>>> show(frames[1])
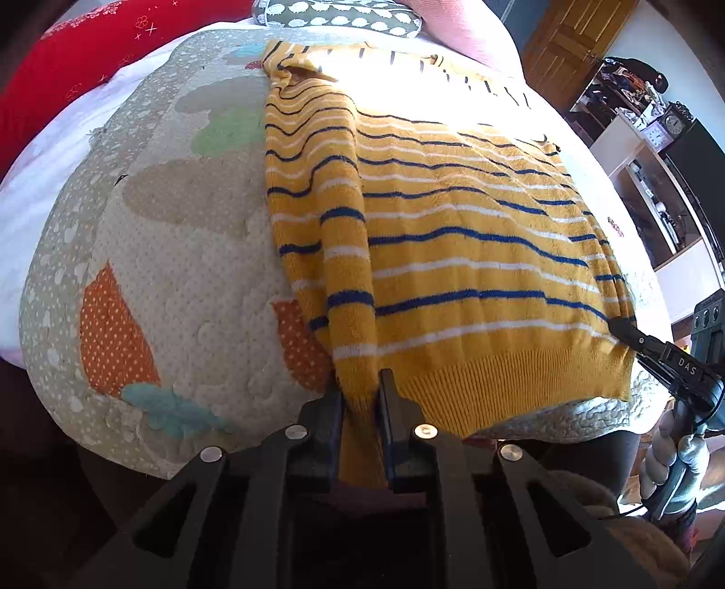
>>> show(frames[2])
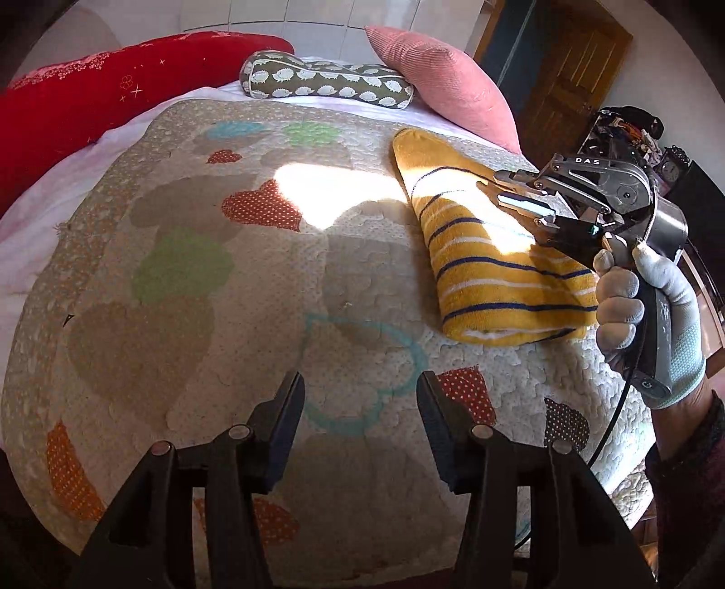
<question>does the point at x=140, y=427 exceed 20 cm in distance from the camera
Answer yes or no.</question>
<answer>No.</answer>
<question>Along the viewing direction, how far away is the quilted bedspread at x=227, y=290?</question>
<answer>The camera is 19.6 cm from the quilted bedspread at x=227, y=290.</answer>
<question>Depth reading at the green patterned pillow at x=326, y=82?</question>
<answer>Close to 46.6 cm.</answer>
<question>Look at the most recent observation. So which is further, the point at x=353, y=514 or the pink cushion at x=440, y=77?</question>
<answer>That's the pink cushion at x=440, y=77.</answer>
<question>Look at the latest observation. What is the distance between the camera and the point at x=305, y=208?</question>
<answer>26.8 cm from the camera.</answer>
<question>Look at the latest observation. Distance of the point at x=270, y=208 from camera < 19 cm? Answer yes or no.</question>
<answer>No.</answer>
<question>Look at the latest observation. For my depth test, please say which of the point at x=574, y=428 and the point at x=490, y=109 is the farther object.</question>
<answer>The point at x=490, y=109 is farther.</answer>
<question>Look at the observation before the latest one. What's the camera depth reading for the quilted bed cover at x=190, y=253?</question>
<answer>13.6 cm, roughly.</answer>
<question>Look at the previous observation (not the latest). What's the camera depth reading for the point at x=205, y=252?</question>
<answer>Roughly 13.8 cm.</answer>
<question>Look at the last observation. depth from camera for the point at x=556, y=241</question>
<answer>That's 22.7 cm.</answer>
